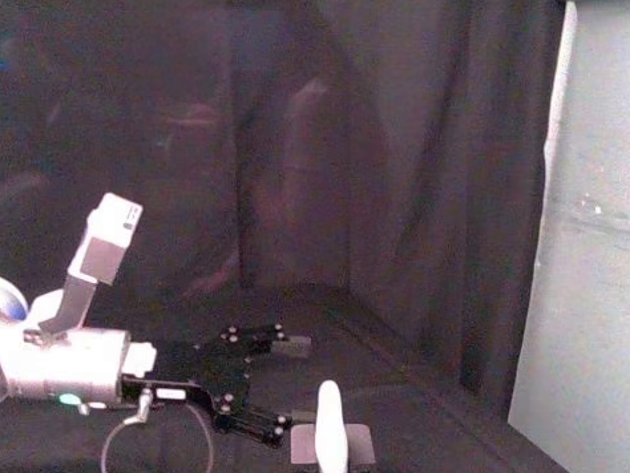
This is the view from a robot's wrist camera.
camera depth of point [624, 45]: 0.738 m
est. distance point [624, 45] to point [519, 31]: 0.144 m
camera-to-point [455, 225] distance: 0.903 m
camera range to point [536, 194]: 0.847 m
